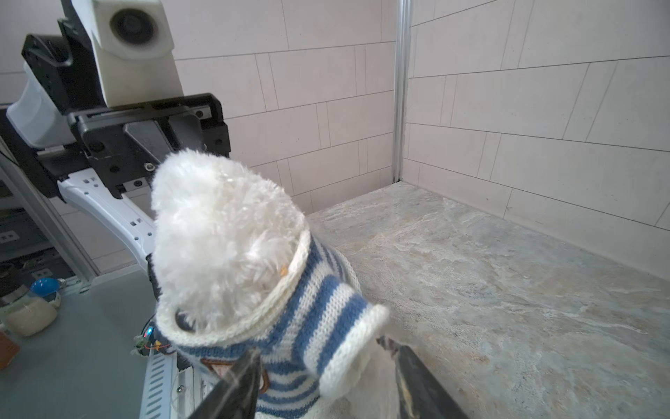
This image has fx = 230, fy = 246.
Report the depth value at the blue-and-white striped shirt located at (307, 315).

Close to 10 cm.

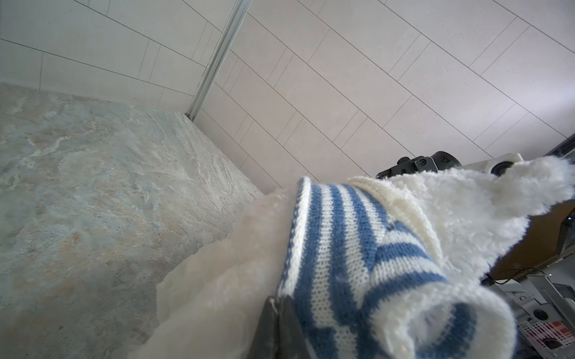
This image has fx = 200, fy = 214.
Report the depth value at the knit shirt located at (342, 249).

Close to 10 cm.

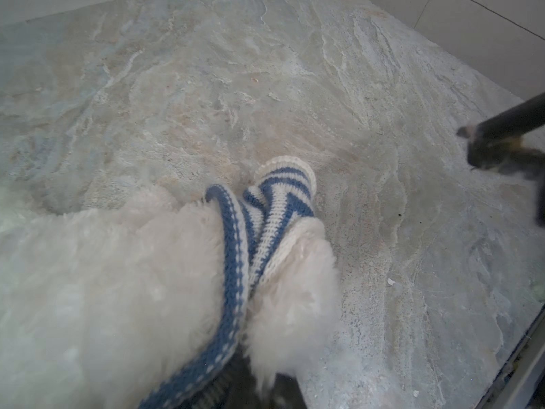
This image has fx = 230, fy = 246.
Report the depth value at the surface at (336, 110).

Close to 33 cm.

